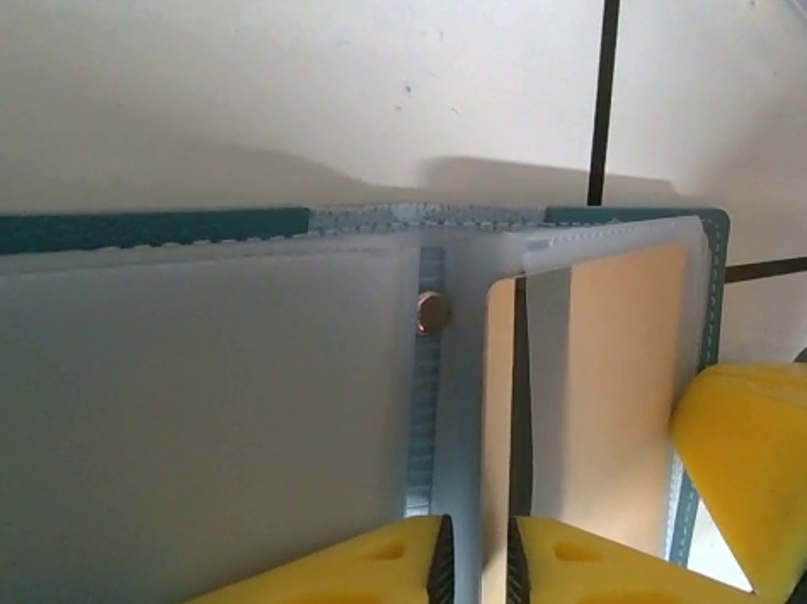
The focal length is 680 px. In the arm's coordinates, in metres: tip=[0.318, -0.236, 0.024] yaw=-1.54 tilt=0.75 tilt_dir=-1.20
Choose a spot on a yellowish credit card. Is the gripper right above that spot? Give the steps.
Yellowish credit card: pixel (501, 402)
Going straight down, the gripper lands at: (481, 546)
Gap right in the image ~ 0.005 m
Gap up in the image ~ 0.020 m
Image right, in the arm's axes = (cos(yaw), sin(yaw)) = (cos(-1.54), sin(-1.54)) = (0.031, -1.000)
Image up, in the arm's axes = (-sin(yaw), cos(yaw)) = (1.000, 0.031)
Move = gap right * image right + gap up * image up = 0.005 * (0.031, -1.000) + 0.020 * (1.000, 0.031) = (0.020, -0.004) m
Goal = tip + move = (0.318, -0.236) + (0.020, -0.004) = (0.338, -0.240) m
Length of the move = sqrt(0.020**2 + (-0.004)**2) = 0.02040 m
Lined up (within 0.02 m)? 0.02040 >= 0.02, so no
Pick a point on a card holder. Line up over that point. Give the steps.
Card holder: pixel (186, 450)
Going straight down, the gripper lands at: (481, 546)
Gap right in the image ~ -0.036 m
Gap up in the image ~ 0.025 m
Image right, in the arm's axes = (cos(yaw), sin(yaw)) = (cos(-1.54), sin(-1.54)) = (0.031, -1.000)
Image up, in the arm's axes = (-sin(yaw), cos(yaw)) = (1.000, 0.031)
Move = gap right * image right + gap up * image up = -0.036 * (0.031, -1.000) + 0.025 * (1.000, 0.031) = (0.024, 0.037) m
Goal = tip + move = (0.318, -0.236) + (0.024, 0.037) = (0.342, -0.199) m
Length of the move = sqrt(0.024**2 + 0.037**2) = 0.044 m
Lined up before the move (within 0.02 m)? 0.044 >= 0.02, so no
